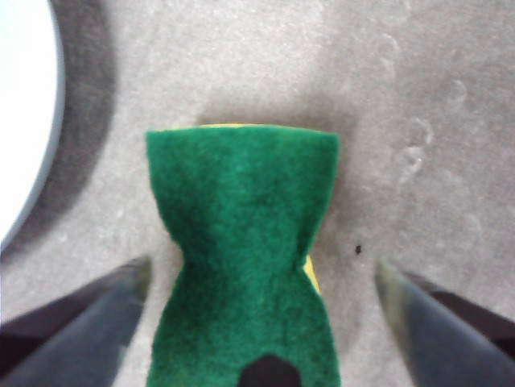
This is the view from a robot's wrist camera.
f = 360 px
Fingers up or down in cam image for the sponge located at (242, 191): up
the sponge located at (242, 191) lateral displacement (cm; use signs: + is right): -0.7
